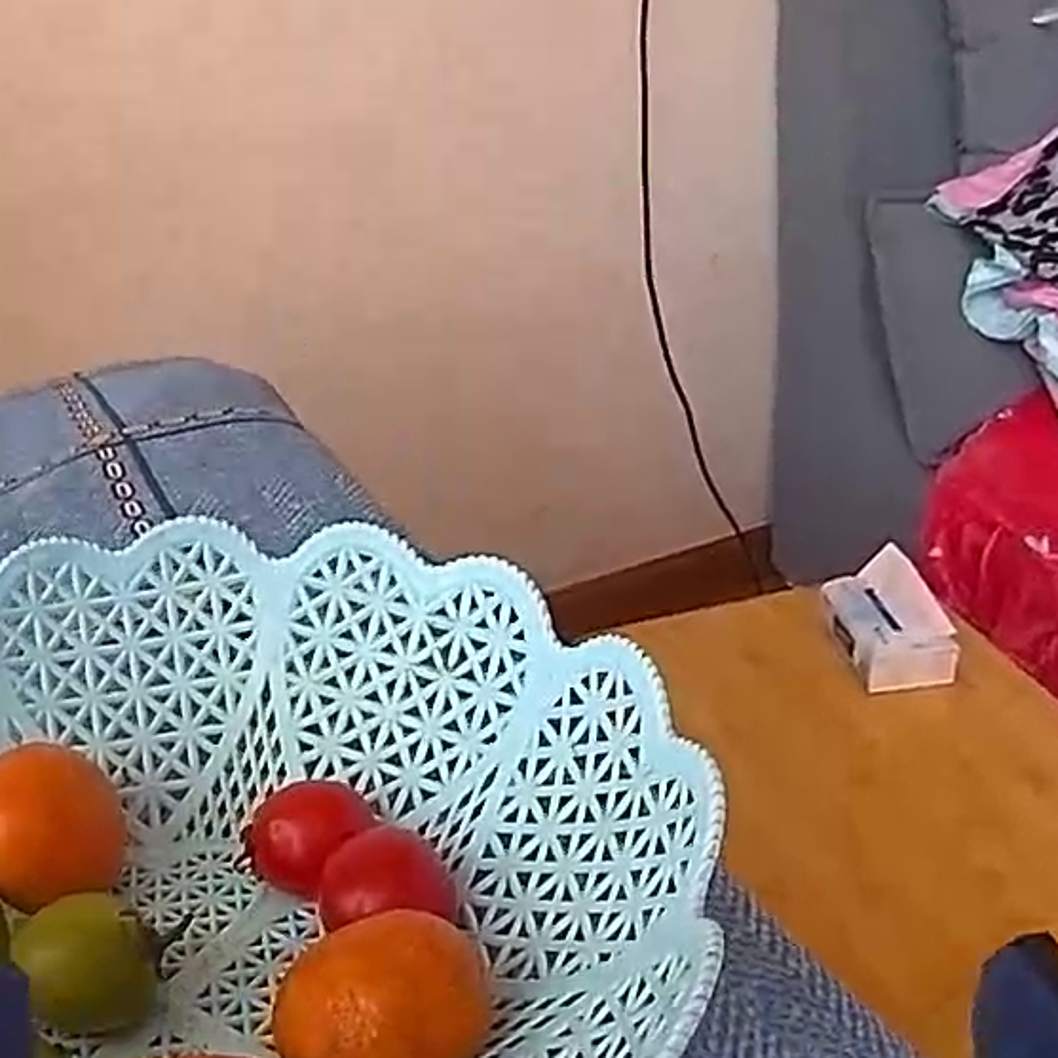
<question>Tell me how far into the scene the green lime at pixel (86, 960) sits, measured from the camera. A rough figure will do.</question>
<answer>206 mm</answer>
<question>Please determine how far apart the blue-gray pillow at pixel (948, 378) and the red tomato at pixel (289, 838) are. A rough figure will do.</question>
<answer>1263 mm</answer>
